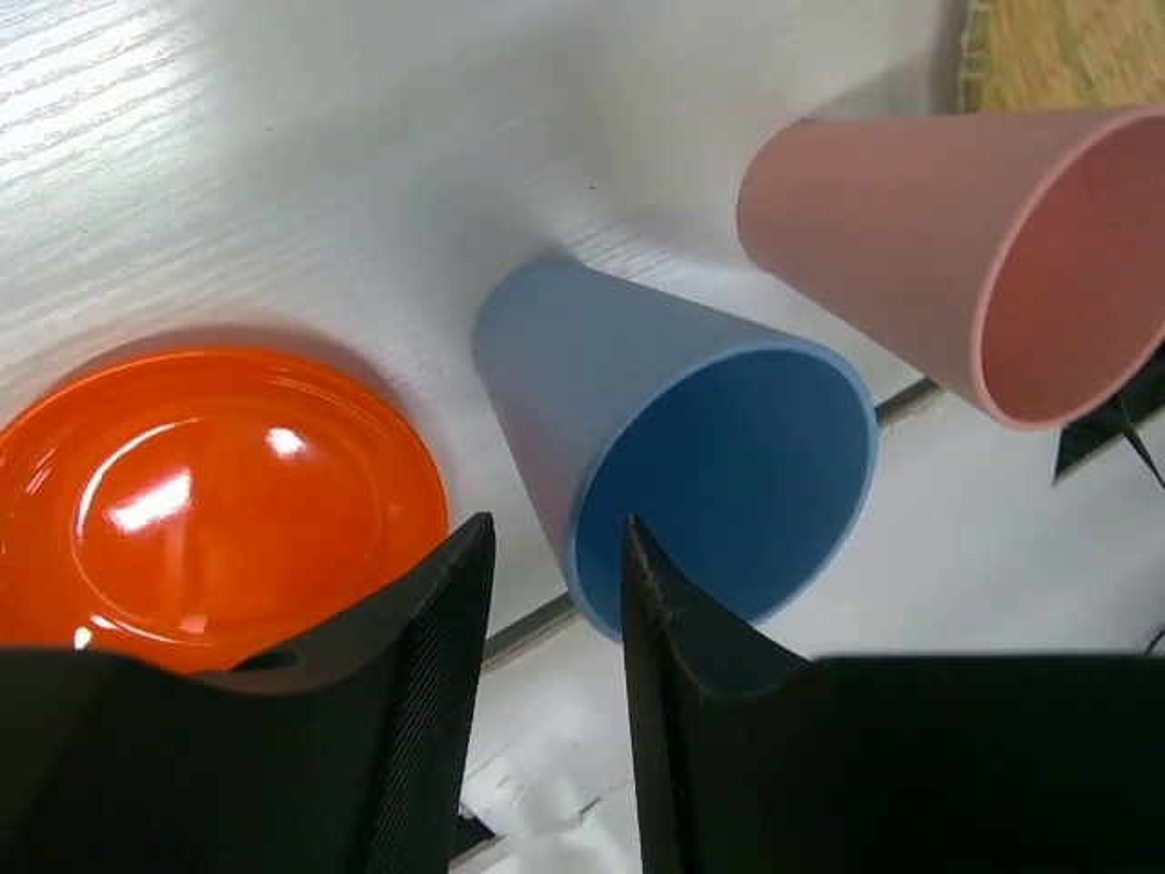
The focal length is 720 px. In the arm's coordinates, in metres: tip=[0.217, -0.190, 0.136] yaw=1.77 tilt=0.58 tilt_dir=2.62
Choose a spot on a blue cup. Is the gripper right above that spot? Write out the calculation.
Blue cup: at (721, 386)
Spot straight below the gripper: (553, 523)
Error right in the picture ≈ 0.070 m
Error up in the picture ≈ 0.003 m
Picture right, in the arm's axes = (cos(yaw), sin(yaw)) = (cos(1.77), sin(1.77)) = (-0.198, 0.980)
Picture up, in the arm's axes = (-sin(yaw), cos(yaw)) = (-0.980, -0.198)
Move = error right * picture right + error up * picture up = 0.070 * (-0.198, 0.980) + 0.003 * (-0.980, -0.198) = (-0.017, 0.068) m
New position = tip + move = (0.217, -0.190) + (-0.017, 0.068) = (0.200, -0.122) m
Length of the move = sqrt((-0.017)^2 + 0.068^2) = 0.070 m
Lined up (within 0.02 m)? 0.070 >= 0.02, so no
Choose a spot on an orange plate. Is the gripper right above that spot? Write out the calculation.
Orange plate: at (204, 501)
Spot straight below the gripper: (553, 523)
Error right in the picture ≈ -0.081 m
Error up in the picture ≈ -0.045 m, after correcting for the viewing angle (in raw pixels, the point is above the landing spot)
Picture right, in the arm's axes = (cos(yaw), sin(yaw)) = (cos(1.77), sin(1.77)) = (-0.198, 0.980)
Picture up, in the arm's axes = (-sin(yaw), cos(yaw)) = (-0.980, -0.198)
Move = error right * picture right + error up * picture up = -0.081 * (-0.198, 0.980) + (-0.045) * (-0.980, -0.198) = (0.060, -0.070) m
New position = tip + move = (0.217, -0.190) + (0.060, -0.070) = (0.277, -0.260) m
Length of the move = sqrt(0.060^2 + (-0.070)^2) = 0.092 m
Lined up (within 0.02 m)? 0.092 >= 0.02, so no
